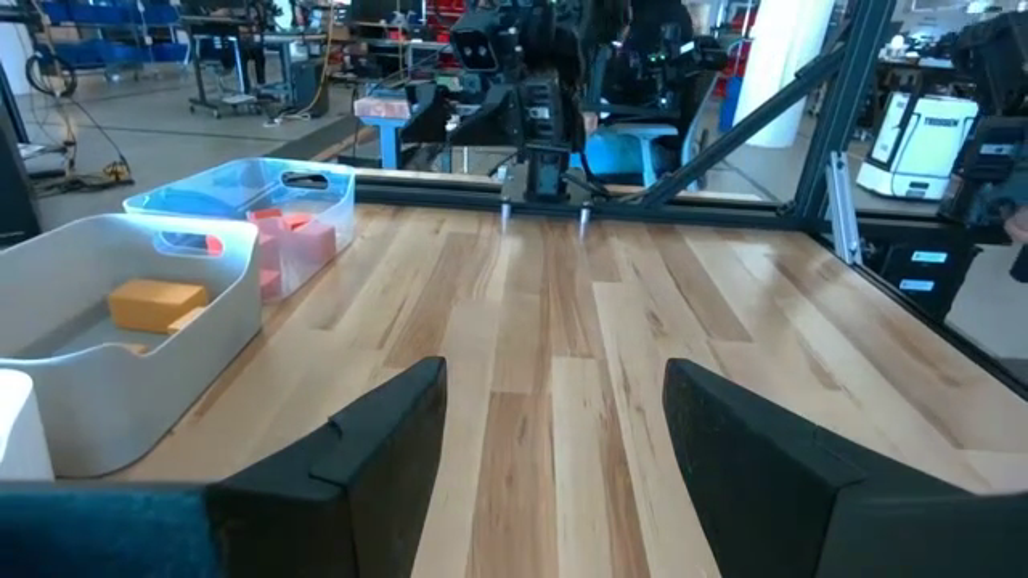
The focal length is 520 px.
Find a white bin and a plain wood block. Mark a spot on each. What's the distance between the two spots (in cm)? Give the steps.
White bin: at (116, 394), depth ≈ 26.7 cm
Plain wood block: at (148, 302), depth ≈ 39.2 cm
Gap in the image plane ≈ 8.5 cm
Depth gap = 39.2 - 26.7 = 12.5 cm
Total distance = sqrt(gap in the image plane^2 + depth gap^2) = sqrt(8.5^2 + 12.5^2) = 15.1 cm
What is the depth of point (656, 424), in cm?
35.0
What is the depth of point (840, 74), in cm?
64.6
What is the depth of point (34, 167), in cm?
340.6
